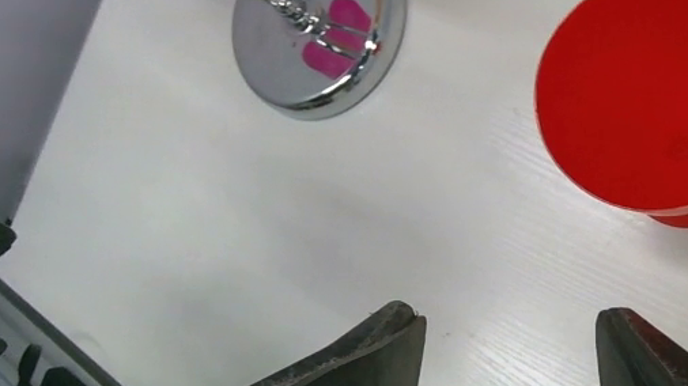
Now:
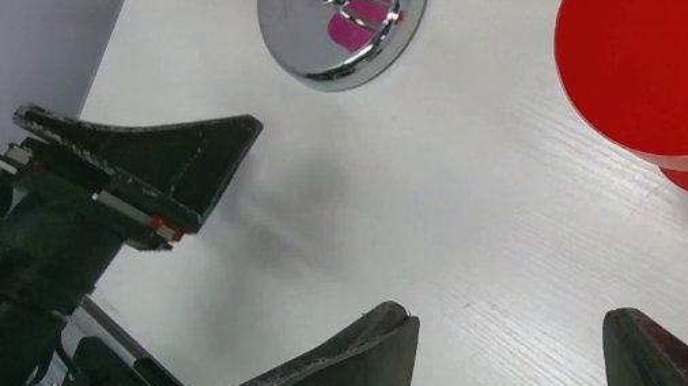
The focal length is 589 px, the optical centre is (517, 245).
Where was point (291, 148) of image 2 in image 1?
[268, 178]
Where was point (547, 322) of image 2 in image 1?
[525, 352]
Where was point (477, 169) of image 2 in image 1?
[455, 199]
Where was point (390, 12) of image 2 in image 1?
[368, 42]
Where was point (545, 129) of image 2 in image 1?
[522, 161]
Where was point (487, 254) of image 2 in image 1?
[466, 284]
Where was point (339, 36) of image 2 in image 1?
[316, 64]
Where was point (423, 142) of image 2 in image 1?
[401, 172]
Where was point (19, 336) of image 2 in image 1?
moved
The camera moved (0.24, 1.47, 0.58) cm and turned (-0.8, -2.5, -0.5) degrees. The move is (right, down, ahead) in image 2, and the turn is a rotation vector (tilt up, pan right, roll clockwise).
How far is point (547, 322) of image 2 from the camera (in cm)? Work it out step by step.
Match in image 1: (525, 352)
Lens distortion: small
Corrected for the turn = (525, 352) rotated by (0.8, 2.5, 0.5) degrees = (550, 344)
Disparity in y = 344 - 322 = 22 px
Pixels from centre = 344 - 245 = 99 px
Depth = (focal length * move down - pixels from centre * move ahead) / disparity = (589 * 1.47 - 99 * 0.58) / 22 = (865.83 - 57.42) / 22 = 808.41 / 22 = 36.7 cm
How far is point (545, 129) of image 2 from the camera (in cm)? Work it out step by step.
Match in image 1: (522, 161)
Lens distortion: small
Corrected for the turn = (522, 161) rotated by (0.8, 2.5, 0.5) degrees = (549, 153)
Disparity in y = 153 - 129 = 24 px
Pixels from centre = 153 - 245 = -92 px
Depth = (focal length * move down - pixels from centre * move ahead) / disparity = (589 * 1.47 - (-92) * 0.58) / 24 = (865.83 - (-53.36)) / 24 = 919.19 / 24 = 38.3 cm
